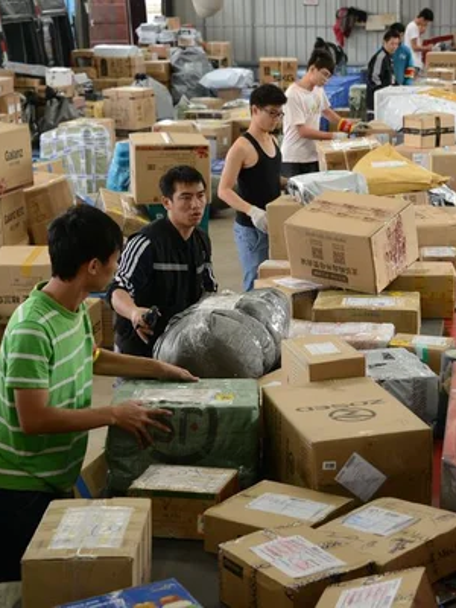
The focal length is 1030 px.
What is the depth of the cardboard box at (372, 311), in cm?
369.9
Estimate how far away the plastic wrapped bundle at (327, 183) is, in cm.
490.4
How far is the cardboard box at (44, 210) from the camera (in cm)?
540.6
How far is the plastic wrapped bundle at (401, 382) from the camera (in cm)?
295.3
